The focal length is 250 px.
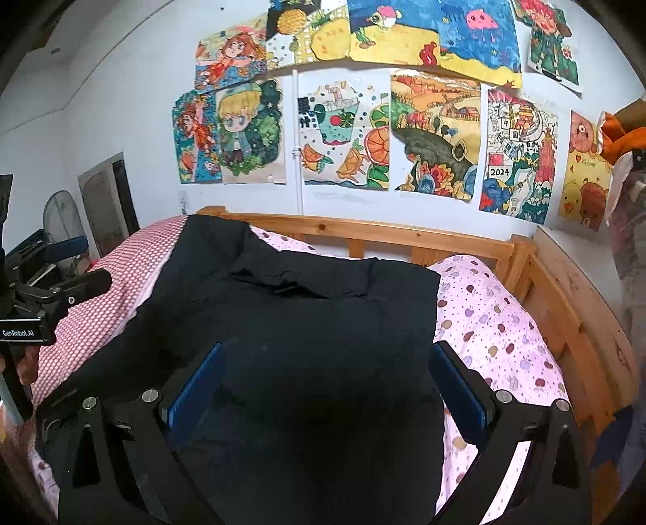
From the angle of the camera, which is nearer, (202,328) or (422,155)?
(202,328)

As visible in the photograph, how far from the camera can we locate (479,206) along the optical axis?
61.0cm

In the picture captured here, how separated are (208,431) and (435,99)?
82.2 centimetres

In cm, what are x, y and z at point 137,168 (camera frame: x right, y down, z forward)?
(-93.5, -52.5, 89.9)

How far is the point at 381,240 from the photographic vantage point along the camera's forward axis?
694mm

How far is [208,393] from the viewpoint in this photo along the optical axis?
0.285 feet

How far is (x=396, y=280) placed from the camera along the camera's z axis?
428 mm

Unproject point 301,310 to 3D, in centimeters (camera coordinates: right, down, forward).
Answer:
(-3.3, 5.3, 34.9)

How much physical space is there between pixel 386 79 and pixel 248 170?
1.717ft

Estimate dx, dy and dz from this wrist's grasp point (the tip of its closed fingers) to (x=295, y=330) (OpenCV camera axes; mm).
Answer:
(-39, 37, 184)

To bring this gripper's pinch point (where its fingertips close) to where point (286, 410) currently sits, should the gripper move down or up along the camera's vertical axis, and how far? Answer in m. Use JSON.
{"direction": "down", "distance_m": 0.118}

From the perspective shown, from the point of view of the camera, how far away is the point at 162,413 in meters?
0.057

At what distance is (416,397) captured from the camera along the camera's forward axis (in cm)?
26.5

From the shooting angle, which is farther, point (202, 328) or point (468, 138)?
point (468, 138)

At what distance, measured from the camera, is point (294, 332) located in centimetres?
31.1

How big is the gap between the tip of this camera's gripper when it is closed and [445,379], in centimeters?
6.4

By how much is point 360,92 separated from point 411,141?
0.196 metres

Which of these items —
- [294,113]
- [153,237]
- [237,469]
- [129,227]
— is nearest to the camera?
[237,469]

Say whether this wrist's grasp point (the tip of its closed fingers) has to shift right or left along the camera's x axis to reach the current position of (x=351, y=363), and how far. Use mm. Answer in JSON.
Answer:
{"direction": "right", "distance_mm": 31}

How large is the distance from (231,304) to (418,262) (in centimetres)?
54.3

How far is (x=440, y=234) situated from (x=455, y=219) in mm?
88

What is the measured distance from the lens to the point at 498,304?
373mm

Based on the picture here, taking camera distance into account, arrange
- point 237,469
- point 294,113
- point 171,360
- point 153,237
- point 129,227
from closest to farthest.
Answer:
point 237,469
point 171,360
point 153,237
point 294,113
point 129,227

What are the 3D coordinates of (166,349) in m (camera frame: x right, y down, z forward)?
(-0.237, 0.114, 0.304)

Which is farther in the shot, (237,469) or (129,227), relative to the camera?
(129,227)

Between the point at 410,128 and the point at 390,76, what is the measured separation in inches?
6.37

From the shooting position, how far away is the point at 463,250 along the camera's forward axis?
2.062 ft
